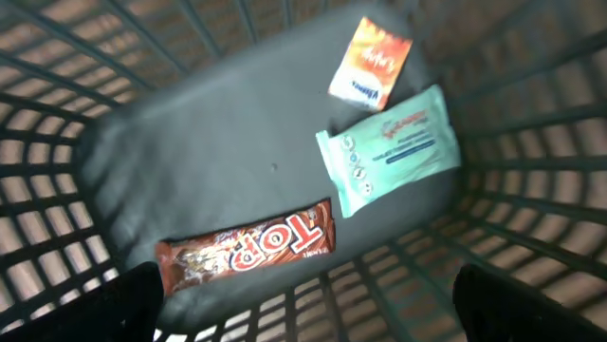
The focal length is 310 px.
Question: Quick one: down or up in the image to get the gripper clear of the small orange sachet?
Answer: down

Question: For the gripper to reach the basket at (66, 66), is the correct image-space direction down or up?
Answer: up

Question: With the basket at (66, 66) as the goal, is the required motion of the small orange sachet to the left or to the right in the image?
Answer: left

